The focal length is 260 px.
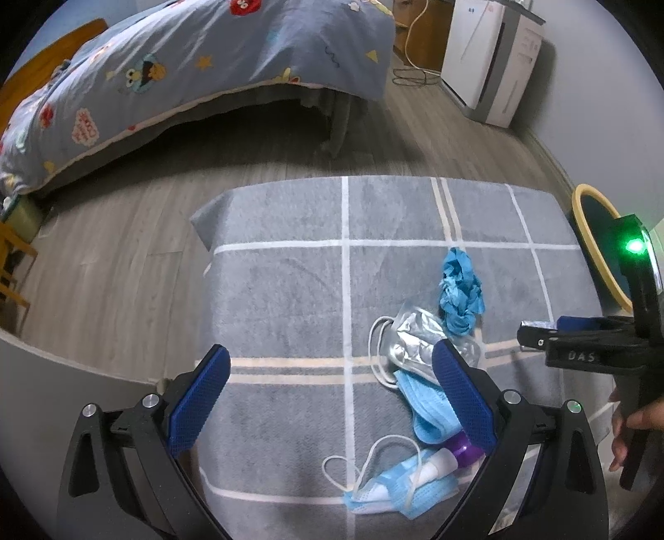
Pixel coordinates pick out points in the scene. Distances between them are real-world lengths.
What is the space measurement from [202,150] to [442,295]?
2.729 ft

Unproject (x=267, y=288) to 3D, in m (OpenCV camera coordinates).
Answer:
(-0.062, 0.013, 0.238)

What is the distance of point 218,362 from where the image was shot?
9.6cm

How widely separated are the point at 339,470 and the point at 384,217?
0.25 metres

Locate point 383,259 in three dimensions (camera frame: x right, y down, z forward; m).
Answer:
(0.050, -0.015, 0.252)

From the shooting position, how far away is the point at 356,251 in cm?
25.6

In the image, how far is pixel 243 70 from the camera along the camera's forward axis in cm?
43.7

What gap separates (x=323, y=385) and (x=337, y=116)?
2.092ft

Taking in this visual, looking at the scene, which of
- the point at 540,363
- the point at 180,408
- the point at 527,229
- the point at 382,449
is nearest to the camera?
the point at 180,408

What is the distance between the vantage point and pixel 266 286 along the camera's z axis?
0.783 ft

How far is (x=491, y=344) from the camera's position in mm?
212

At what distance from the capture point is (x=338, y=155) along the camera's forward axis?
2.149 ft

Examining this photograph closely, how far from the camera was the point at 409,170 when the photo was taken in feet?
2.08

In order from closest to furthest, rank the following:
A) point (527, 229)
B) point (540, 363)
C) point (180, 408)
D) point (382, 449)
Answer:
point (180, 408), point (382, 449), point (540, 363), point (527, 229)

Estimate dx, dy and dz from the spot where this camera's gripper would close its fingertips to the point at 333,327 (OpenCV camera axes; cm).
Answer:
(0.1, 1.2, 9.2)

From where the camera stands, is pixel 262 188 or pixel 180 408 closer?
pixel 180 408

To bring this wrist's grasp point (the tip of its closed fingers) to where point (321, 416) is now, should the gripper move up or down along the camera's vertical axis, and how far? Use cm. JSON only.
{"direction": "down", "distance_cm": 8.3}

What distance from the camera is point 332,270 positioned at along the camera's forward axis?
0.25m

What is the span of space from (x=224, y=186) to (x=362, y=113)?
0.46 meters

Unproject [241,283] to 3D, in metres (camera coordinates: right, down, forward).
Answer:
(-0.090, 0.009, 0.240)

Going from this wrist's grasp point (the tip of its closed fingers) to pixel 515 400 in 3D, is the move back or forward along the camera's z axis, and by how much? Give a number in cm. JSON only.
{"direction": "back", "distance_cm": 7.0}

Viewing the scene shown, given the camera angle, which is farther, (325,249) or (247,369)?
(325,249)

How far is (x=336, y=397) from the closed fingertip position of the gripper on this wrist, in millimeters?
94

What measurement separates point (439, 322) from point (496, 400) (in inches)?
6.23

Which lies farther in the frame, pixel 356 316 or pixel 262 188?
pixel 262 188

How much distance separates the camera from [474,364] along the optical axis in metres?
0.19

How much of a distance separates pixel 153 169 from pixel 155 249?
1.236 ft
